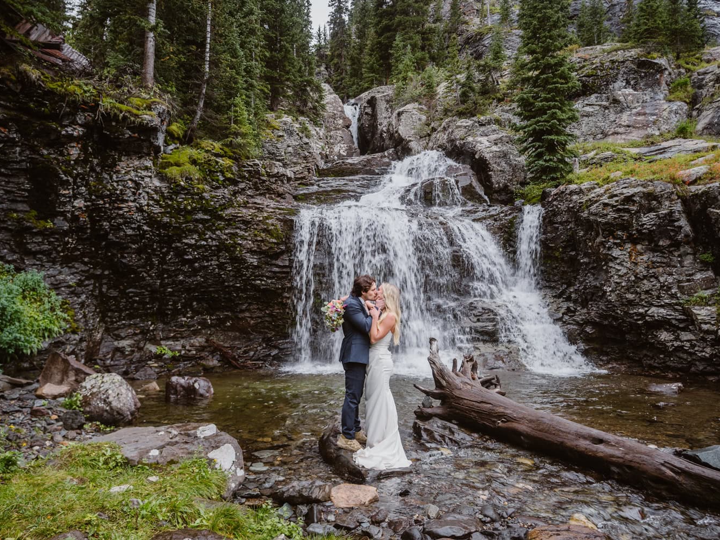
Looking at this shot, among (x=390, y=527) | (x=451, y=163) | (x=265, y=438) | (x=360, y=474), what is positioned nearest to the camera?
(x=390, y=527)

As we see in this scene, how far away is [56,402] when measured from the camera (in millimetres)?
6313

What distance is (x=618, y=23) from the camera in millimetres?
52300

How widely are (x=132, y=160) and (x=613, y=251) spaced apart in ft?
55.9

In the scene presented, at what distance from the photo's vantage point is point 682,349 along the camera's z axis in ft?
36.2

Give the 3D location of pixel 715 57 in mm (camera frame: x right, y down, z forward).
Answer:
(25407, -15235, 26514)

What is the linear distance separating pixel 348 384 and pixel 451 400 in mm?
2204

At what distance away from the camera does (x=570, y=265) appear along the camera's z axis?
47.3ft

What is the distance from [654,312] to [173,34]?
24352 millimetres

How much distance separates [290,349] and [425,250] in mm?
7075

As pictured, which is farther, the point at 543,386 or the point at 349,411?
the point at 543,386

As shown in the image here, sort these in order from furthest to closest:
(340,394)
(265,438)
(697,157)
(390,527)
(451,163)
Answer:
1. (451,163)
2. (697,157)
3. (340,394)
4. (265,438)
5. (390,527)

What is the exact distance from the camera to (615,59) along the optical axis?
2474cm

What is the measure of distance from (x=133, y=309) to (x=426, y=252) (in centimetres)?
1152

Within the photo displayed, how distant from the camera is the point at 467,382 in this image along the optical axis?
6.53 metres

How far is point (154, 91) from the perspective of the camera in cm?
1332

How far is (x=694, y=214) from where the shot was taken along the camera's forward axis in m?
11.9

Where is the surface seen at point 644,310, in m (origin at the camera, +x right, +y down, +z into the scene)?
(9.20, 1.31, 11.92)

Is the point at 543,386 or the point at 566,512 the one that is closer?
the point at 566,512

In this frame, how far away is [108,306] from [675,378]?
17738mm

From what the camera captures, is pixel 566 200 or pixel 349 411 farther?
pixel 566 200

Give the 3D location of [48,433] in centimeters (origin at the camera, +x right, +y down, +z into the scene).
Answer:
(-473, 248, 510)

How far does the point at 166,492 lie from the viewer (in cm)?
357
